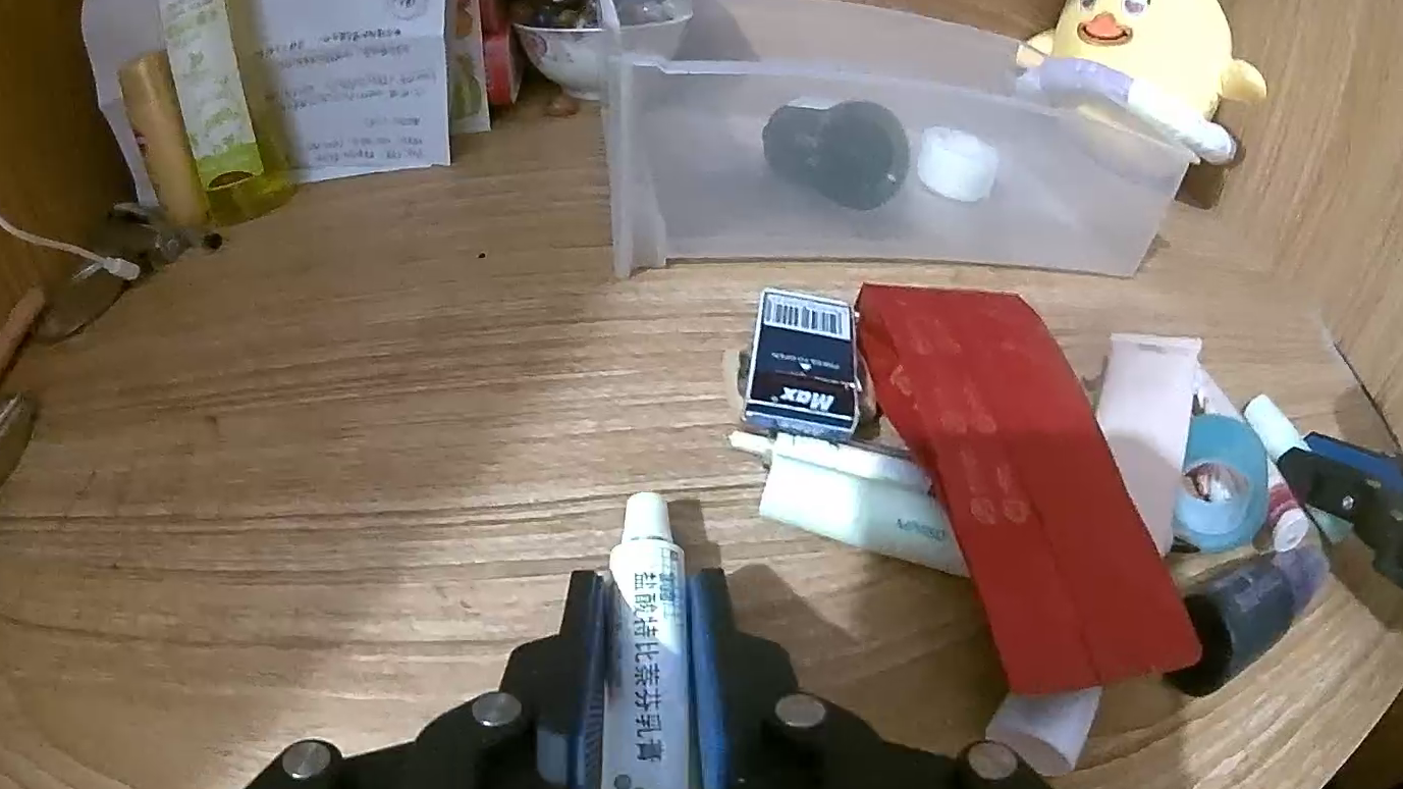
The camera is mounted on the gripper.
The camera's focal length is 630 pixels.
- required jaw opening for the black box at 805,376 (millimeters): 28
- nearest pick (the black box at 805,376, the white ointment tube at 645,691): white ointment tube
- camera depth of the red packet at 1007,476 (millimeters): 122
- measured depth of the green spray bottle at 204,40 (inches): 7.2
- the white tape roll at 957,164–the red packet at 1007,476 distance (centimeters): 12.7
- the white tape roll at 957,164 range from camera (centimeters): 18.8
